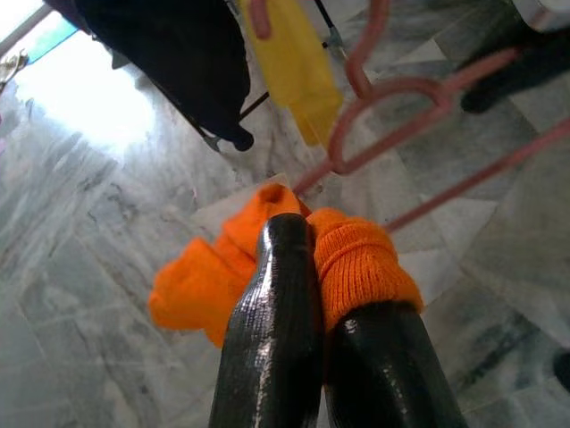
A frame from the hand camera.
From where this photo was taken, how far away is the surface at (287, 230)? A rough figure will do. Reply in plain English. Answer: The camera sees the surface at (287, 230) at a depth of 7 centimeters.
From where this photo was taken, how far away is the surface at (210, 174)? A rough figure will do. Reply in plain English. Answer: The camera sees the surface at (210, 174) at a depth of 118 centimeters.
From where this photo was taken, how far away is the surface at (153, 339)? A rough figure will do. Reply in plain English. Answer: The camera sees the surface at (153, 339) at a depth of 99 centimeters.
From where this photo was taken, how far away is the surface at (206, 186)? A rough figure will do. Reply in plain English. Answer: The camera sees the surface at (206, 186) at a depth of 117 centimeters.
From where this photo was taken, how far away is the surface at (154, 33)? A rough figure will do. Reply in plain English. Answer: The camera sees the surface at (154, 33) at a depth of 47 centimeters.
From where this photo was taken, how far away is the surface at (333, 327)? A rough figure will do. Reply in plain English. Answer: The camera sees the surface at (333, 327) at a depth of 6 centimeters.
